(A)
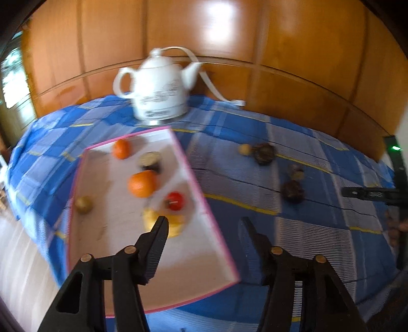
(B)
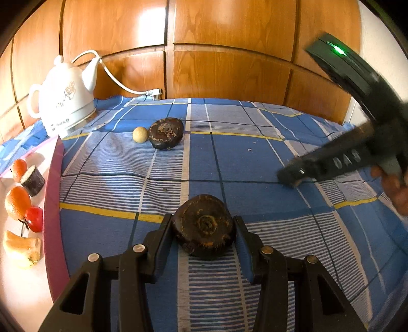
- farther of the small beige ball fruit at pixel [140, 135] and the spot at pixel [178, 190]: the small beige ball fruit at pixel [140, 135]
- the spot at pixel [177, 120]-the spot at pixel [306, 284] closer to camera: the spot at pixel [306, 284]
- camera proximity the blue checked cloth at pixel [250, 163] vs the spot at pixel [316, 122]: the blue checked cloth at pixel [250, 163]
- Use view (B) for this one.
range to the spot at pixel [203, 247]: 9.0 centimeters
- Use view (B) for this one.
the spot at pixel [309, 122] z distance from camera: 33.2 centimeters
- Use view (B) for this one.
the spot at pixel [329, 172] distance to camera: 8.0 centimeters
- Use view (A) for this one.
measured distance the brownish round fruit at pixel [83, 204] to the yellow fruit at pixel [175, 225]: 14.3 centimeters
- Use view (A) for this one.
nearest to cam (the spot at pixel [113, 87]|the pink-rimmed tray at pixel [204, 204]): the pink-rimmed tray at pixel [204, 204]
